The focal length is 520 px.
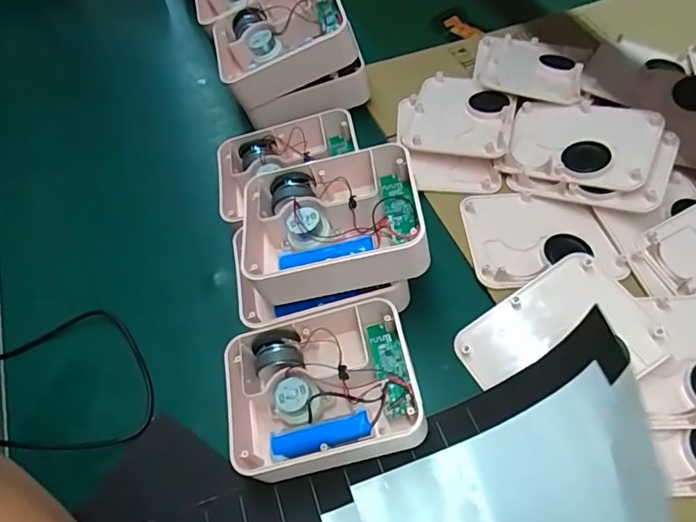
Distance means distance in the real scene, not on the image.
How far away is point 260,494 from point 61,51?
788 mm

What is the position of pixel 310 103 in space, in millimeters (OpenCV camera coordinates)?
(-37, -157, 520)

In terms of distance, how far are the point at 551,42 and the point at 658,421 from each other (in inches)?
16.93

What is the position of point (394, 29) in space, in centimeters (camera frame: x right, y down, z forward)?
(9.6, -47.6, 107.2)

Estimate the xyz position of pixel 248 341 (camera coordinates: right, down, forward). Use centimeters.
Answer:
(-7.2, 5.9, 38.0)

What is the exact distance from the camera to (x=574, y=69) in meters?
0.530

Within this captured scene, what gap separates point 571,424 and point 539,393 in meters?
0.029

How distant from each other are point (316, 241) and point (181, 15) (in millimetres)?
532

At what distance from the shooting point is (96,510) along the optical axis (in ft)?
1.134

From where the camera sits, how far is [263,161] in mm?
462

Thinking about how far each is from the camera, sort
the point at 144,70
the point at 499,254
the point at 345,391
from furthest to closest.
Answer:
the point at 144,70, the point at 499,254, the point at 345,391

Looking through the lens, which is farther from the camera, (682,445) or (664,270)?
(664,270)

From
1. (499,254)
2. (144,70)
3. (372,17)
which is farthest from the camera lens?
(372,17)

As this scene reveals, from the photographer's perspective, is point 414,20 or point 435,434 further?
point 414,20

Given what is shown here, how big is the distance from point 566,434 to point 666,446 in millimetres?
78

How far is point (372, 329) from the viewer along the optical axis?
383mm

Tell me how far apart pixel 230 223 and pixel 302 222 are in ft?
0.308

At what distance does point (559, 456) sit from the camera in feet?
1.090

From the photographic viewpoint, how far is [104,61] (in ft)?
2.780

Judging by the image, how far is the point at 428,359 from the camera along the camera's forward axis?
15.69 inches

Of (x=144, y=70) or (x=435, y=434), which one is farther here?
(x=144, y=70)

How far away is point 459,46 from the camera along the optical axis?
598 millimetres

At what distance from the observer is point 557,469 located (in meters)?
0.331
